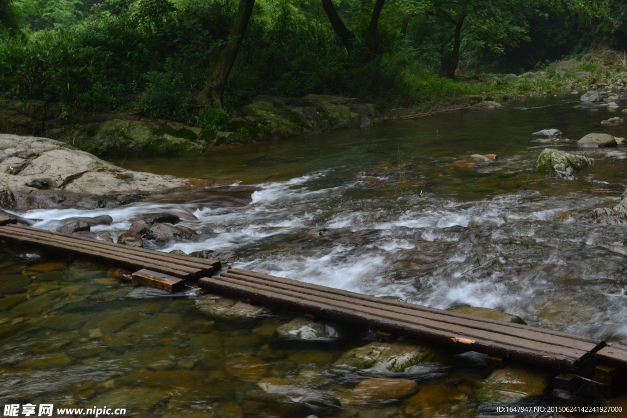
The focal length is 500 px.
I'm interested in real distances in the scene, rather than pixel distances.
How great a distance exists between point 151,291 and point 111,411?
1763 millimetres

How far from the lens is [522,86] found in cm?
2580

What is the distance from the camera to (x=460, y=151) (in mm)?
10359

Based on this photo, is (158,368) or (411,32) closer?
(158,368)

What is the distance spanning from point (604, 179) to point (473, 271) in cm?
394

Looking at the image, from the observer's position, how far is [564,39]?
36910 mm

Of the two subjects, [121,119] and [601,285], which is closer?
[601,285]

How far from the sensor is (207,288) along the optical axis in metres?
4.21

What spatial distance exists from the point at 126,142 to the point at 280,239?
882 centimetres

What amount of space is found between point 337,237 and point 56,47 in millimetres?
12242

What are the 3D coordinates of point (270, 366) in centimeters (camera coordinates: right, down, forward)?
(-25, 94, 302)

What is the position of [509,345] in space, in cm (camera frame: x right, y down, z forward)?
(107, 74, 274)

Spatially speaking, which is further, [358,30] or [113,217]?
[358,30]

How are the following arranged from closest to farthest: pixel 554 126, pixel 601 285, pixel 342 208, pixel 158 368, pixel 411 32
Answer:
pixel 158 368, pixel 601 285, pixel 342 208, pixel 554 126, pixel 411 32

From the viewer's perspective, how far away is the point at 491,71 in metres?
38.9

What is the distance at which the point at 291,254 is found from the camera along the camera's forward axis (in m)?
5.22

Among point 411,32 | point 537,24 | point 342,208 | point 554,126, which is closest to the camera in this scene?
point 342,208

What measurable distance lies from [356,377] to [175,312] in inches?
64.8

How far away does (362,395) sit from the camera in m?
2.67

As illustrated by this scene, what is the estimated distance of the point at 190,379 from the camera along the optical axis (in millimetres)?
2876

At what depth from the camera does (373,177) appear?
345 inches

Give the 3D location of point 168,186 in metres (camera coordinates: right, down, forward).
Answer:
(-2.50, -0.40, 8.71)

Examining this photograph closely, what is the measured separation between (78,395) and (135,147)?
440 inches
